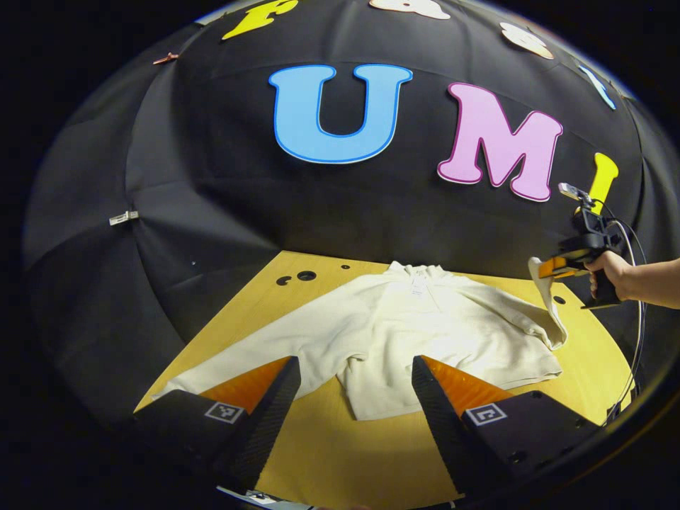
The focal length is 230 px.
The range from the camera to the point at <321, 156> is 49.8 cm.
Looking through the camera, the point at <173, 246> is about 57.2 cm away.
Between the point at <455, 137> and the point at <187, 190>, the one that lies farther from the camera is the point at <187, 190>.
From the viewpoint of this photo, the point at <290, 202> is 61.6 cm away.
Looking through the camera, the point at <528, 315> is about 44.3 cm away.
The point at <410, 91> appears at a camera distance of 37.1 cm.
